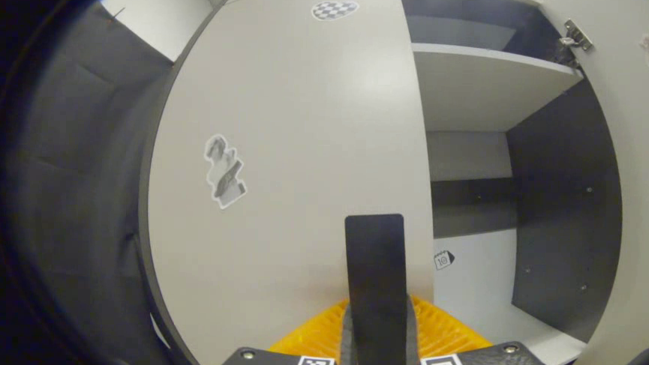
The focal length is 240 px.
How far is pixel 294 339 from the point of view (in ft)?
0.279

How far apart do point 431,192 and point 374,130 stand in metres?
0.326

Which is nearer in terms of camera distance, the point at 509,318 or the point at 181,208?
the point at 181,208

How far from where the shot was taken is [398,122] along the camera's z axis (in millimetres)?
151

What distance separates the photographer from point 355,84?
164mm

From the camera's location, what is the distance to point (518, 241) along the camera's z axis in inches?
14.08

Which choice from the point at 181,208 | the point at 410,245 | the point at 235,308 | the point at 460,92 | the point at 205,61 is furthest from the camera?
the point at 460,92

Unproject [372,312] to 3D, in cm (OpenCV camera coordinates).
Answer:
(2.1, 7.7, 10.6)

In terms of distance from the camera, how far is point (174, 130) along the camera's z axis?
8.13 inches

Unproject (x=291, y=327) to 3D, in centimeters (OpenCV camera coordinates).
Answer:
(-3.1, 12.0, 14.6)

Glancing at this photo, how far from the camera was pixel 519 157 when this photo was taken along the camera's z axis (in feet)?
1.149

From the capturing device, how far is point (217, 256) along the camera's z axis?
17.0 cm

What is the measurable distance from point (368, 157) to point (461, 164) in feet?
1.178

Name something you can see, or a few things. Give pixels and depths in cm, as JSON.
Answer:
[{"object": "shoe cabinet", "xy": [491, 85], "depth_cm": 23.3}]

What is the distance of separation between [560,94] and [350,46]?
12.59 inches

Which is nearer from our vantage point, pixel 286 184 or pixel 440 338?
pixel 440 338

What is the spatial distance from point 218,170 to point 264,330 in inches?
5.75

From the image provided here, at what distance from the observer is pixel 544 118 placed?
0.827ft
